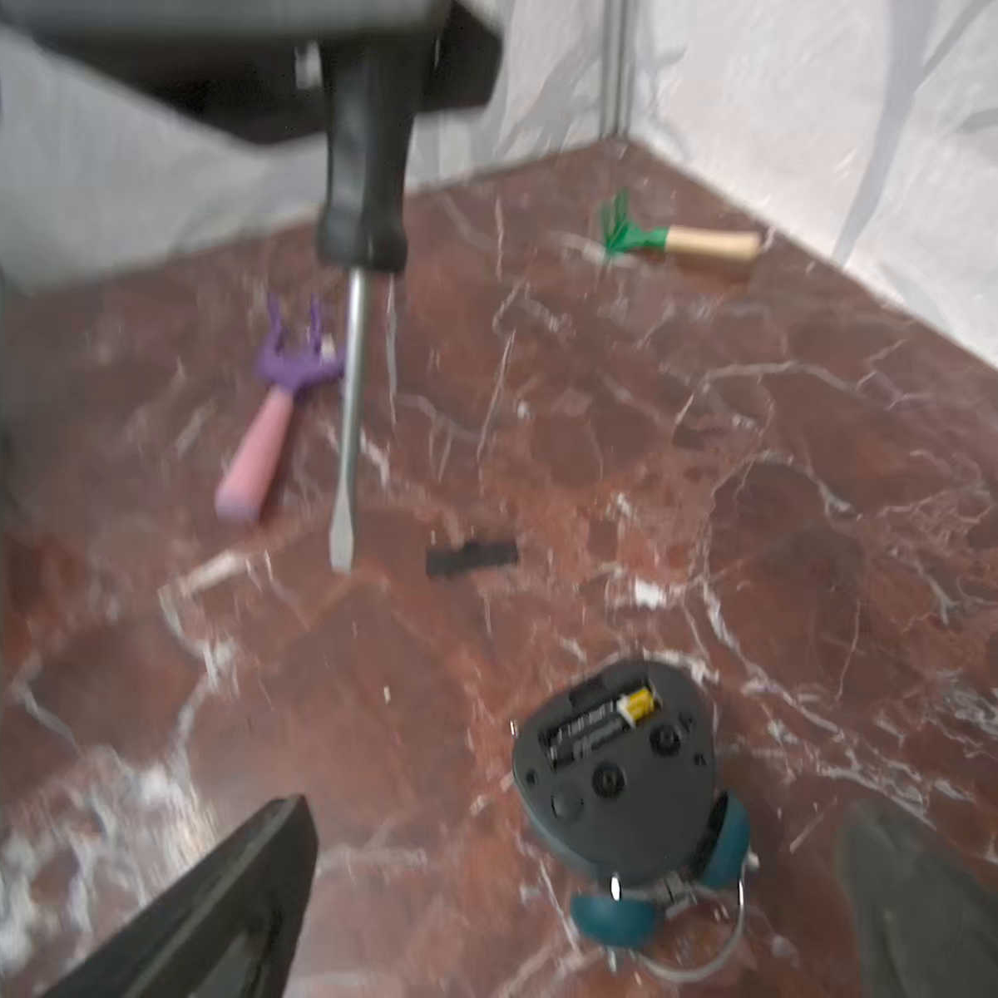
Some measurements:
- If you stood behind the camera looking the way it points, which hand would be on the side of the pink-handled purple rake located at (277,417): right or left?
- Left
- In a Cartesian frame with y pointing up over the image, would subtracting the y of the pink-handled purple rake located at (277,417) from the y of the alarm located at (612,768) give a positive or negative number?
- Negative
- Compared with the pink-handled purple rake located at (277,417), which side edge of the frame is the alarm located at (612,768) closer to, left or right?
- Right
- Suppose a radar at the camera lens pinged once. Would the echo off the pink-handled purple rake located at (277,417) arrive before the echo off the alarm located at (612,768)?
- No
